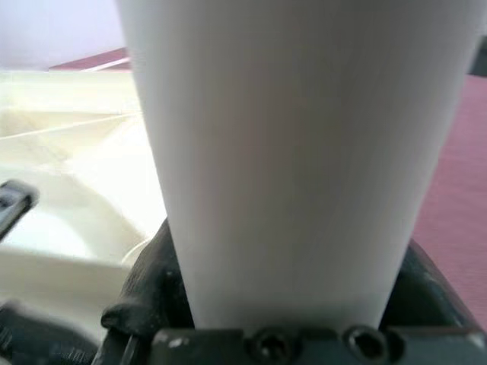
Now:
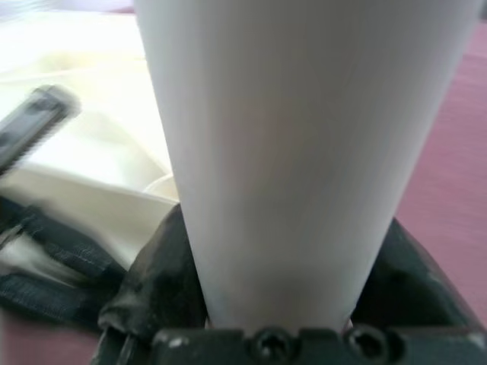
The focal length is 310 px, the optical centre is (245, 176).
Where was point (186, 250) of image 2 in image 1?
moved
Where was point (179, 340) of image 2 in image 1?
on the gripper
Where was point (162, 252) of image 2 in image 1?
on the gripper
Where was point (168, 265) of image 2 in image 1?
on the gripper
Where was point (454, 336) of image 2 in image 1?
on the gripper
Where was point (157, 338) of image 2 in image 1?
on the gripper
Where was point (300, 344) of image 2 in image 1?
on the gripper
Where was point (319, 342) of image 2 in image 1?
on the gripper
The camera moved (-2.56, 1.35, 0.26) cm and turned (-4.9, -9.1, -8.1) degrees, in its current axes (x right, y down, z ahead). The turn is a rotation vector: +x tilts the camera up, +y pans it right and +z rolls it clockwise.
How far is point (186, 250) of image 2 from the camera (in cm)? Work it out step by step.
Same point in image 1: it moved, so can't triangulate
Estimated depth ≈ 6.2 cm
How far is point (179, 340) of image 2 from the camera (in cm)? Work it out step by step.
Same point in image 1: it moves with the camera, so can't triangulate
Estimated depth ≈ 5.6 cm
